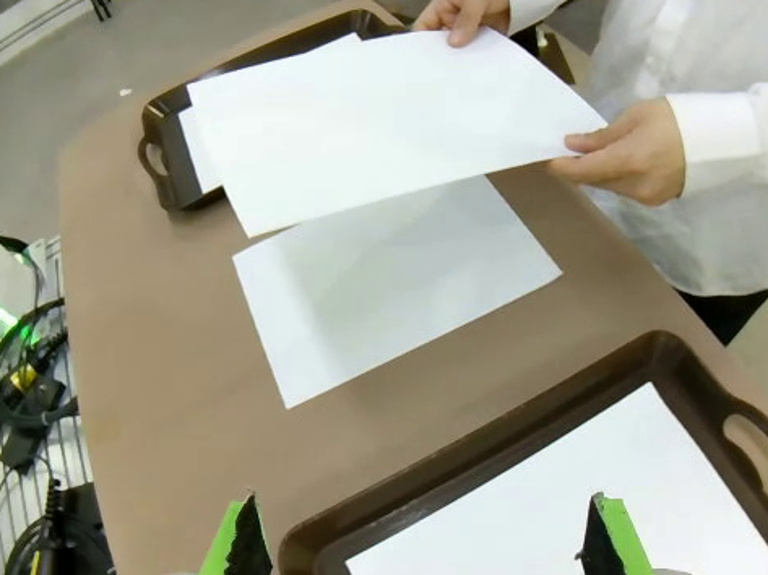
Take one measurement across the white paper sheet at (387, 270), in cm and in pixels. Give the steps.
True size ≈ 29.3 cm
Opposite edges: (259, 332), (512, 211)
Size in the image = sqrt((512 - 259)^2 + (332 - 211)^2) = 280 px
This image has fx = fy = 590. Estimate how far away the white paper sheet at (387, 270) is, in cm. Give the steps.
Depth = focal length * true size / size in the image = 590 * 29.3 / 280 = 61.7 cm
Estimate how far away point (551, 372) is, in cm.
51.5
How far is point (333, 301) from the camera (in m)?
0.58
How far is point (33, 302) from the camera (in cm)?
81.9
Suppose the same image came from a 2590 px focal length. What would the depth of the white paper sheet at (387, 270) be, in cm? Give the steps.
Depth = focal length * true size / size in the image = 2590 * 29.3 / 280 = 271.0 cm
